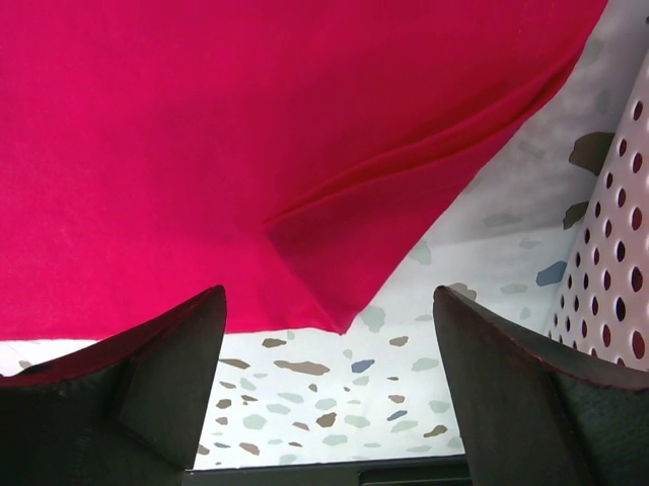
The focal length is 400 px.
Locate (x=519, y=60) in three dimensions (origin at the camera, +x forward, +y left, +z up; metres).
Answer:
(0.119, -0.057, 0.057)

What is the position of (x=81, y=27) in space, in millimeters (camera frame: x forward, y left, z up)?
(122, 78, 69)

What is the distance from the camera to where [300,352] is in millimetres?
219

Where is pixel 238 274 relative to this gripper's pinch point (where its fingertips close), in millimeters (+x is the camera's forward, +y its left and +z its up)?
(34, 42, 6)

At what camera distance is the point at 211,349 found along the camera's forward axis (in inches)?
5.21

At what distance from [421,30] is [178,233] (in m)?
0.121

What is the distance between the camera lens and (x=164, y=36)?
12.2cm

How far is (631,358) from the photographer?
0.102 m

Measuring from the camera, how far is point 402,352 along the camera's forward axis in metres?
0.215

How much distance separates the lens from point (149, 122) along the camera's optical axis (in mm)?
140

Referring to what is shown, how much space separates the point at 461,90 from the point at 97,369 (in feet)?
0.408

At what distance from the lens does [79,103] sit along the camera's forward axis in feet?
0.449

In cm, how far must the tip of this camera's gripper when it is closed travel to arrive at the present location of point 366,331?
6.5

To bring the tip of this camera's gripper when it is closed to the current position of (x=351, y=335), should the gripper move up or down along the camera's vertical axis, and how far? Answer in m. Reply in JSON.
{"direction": "down", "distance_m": 0.027}

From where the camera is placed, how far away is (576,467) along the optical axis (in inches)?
2.62

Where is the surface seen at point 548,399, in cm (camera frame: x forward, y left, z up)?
(7.2, -3.9, -2.7)

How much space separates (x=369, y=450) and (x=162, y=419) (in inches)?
9.05

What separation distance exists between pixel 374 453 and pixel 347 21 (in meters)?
0.279

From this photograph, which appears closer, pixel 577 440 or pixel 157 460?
pixel 577 440

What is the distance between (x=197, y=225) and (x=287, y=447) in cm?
20.0

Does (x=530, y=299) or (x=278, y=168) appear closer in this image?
(x=278, y=168)

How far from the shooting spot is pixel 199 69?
0.419ft

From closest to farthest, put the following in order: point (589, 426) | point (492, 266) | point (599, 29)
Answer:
point (589, 426)
point (599, 29)
point (492, 266)

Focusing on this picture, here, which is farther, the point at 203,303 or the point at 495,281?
the point at 495,281

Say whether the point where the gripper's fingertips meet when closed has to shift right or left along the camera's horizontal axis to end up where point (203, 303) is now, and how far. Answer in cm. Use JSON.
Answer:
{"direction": "left", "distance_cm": 3.9}

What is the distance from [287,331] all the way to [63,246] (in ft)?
0.367

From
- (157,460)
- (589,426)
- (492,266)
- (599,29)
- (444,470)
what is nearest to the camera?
(589,426)
